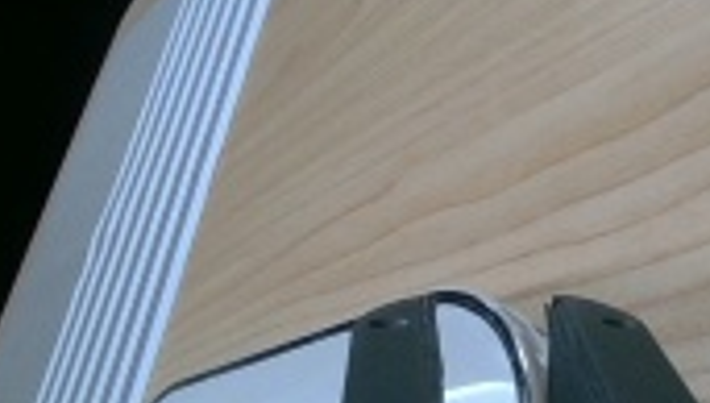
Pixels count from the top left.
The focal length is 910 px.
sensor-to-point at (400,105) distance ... 26 centimeters
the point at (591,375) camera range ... 8 centimeters
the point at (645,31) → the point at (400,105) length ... 9 centimeters
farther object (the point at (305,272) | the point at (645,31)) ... the point at (305,272)
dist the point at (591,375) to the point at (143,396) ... 27 centimeters
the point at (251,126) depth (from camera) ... 36 centimeters
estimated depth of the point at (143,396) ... 32 centimeters
